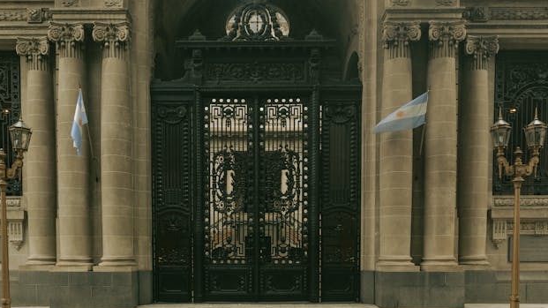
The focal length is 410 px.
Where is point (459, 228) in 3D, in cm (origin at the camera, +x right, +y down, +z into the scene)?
(571, 229, 1284)

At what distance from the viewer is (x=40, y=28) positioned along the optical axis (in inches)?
495

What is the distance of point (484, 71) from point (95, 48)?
472 inches

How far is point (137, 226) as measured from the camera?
12381 millimetres

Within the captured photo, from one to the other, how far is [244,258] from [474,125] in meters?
8.22

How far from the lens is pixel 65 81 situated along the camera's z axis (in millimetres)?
11776

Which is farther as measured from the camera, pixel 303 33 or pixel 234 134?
pixel 303 33

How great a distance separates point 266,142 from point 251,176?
1.20 metres

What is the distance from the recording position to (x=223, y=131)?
13.0 metres

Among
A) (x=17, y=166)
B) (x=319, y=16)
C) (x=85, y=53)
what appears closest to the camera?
(x=17, y=166)

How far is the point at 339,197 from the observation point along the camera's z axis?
13.0m

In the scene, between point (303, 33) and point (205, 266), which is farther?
point (303, 33)

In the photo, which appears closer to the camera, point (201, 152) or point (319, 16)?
point (201, 152)

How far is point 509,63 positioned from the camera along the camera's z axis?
13799 mm

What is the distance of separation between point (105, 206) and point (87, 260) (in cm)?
170

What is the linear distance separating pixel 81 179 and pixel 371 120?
8870 millimetres

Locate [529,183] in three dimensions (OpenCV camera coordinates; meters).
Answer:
(8.38, 0.96, 13.76)

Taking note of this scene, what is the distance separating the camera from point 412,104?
1158 centimetres

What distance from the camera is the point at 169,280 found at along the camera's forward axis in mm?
12722

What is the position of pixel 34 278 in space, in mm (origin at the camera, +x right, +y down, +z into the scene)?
(-7141, 3715, 11896)

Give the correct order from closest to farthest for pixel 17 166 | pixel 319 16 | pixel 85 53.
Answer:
pixel 17 166 < pixel 85 53 < pixel 319 16

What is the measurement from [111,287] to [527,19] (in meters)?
15.1

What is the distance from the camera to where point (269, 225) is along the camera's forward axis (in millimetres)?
12874
